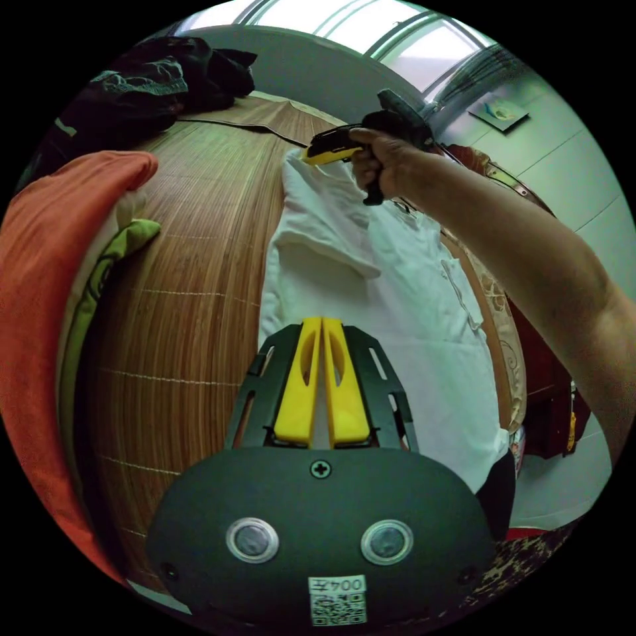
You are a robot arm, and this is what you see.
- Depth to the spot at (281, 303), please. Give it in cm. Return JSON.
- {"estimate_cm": 19.1}
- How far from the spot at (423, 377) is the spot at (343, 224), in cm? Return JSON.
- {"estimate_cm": 28.5}
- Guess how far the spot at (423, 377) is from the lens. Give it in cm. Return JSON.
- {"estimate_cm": 26.4}
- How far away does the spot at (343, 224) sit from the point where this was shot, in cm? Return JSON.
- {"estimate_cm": 29.2}
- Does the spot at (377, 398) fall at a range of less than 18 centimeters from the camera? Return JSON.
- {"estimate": true}
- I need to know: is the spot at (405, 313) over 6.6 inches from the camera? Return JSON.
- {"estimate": true}
